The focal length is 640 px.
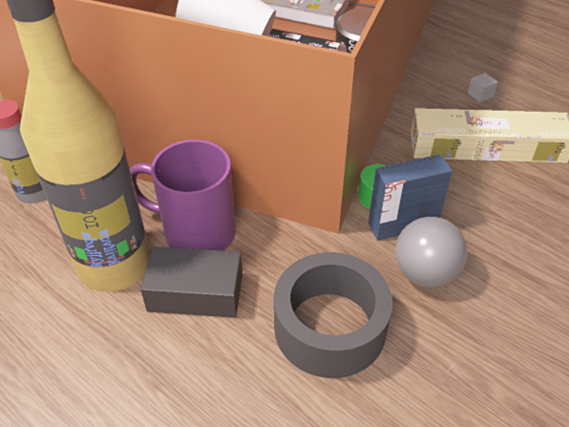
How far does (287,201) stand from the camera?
679mm

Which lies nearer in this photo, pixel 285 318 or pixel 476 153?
pixel 285 318

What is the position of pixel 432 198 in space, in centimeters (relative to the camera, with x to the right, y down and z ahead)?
(15.0, -1.5, 65.4)

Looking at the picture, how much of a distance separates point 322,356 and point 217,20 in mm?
426

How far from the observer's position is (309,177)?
0.642 metres

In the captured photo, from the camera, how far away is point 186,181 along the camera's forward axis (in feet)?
2.236

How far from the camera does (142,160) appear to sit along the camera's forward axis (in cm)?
71.7

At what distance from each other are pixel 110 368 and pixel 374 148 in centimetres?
39.7

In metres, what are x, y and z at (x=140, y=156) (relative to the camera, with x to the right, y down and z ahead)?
(-0.159, -0.063, 0.713)

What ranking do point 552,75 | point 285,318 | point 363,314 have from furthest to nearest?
1. point 552,75
2. point 363,314
3. point 285,318

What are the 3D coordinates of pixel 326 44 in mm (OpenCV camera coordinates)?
(53, -211, 806)

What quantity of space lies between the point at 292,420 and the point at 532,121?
1.473 feet

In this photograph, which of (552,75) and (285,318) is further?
(552,75)

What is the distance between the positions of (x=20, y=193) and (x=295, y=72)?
350mm

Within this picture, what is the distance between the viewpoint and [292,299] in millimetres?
598

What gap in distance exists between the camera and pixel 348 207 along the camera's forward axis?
27.97 inches

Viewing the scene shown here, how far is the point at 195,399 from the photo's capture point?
1.837 ft

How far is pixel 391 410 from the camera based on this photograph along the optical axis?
55.3 centimetres

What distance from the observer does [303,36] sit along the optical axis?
2.686 feet

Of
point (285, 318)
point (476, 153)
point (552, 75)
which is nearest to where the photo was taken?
point (285, 318)

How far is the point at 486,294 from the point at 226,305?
0.255 metres

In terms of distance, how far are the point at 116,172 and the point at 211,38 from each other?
14.2 cm
